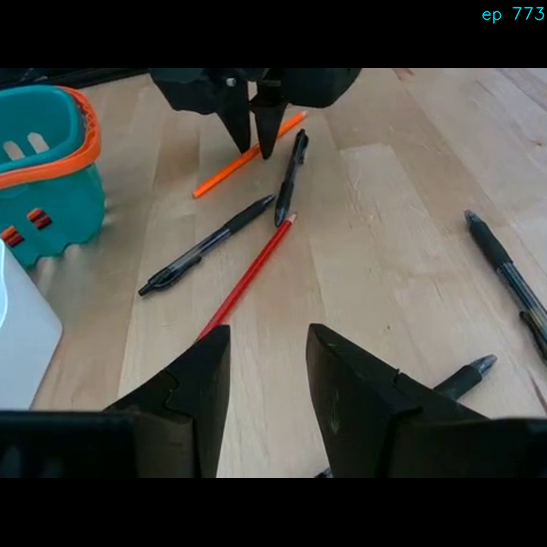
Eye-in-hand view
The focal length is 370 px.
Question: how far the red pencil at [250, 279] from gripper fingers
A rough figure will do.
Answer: ~7 inches

